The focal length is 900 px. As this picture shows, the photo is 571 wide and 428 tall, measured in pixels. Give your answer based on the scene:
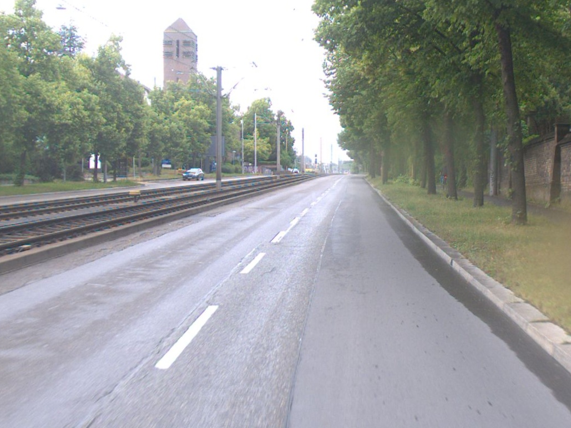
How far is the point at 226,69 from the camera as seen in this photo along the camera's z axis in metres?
55.0

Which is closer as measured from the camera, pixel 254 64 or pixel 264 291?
pixel 264 291

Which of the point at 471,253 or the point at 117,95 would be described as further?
the point at 117,95

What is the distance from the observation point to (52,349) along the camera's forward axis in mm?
7648

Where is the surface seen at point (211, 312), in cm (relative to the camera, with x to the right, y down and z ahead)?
(-77, 99, 955)

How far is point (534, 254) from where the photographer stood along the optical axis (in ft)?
44.3

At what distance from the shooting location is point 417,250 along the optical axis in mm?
16812

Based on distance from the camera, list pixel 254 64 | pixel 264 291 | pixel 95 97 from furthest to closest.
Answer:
pixel 95 97 > pixel 254 64 > pixel 264 291

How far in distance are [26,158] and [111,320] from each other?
169 feet

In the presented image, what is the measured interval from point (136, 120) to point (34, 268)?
62.2 meters

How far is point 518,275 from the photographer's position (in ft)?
37.0

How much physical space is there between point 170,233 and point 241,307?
34.9ft

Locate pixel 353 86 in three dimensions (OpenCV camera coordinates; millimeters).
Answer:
(3408, -6042, 44308)

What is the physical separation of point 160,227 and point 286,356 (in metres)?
14.7

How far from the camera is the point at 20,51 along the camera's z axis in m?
57.7

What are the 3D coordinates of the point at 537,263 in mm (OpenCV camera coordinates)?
(3504, 660, 12316)

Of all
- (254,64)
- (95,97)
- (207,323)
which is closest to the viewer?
(207,323)

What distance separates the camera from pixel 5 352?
7473mm

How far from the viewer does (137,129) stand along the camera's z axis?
74.5m

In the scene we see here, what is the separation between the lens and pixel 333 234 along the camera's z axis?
20.3 metres

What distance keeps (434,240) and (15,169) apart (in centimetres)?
5762

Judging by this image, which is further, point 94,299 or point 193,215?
point 193,215

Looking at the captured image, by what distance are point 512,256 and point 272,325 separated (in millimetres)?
5779
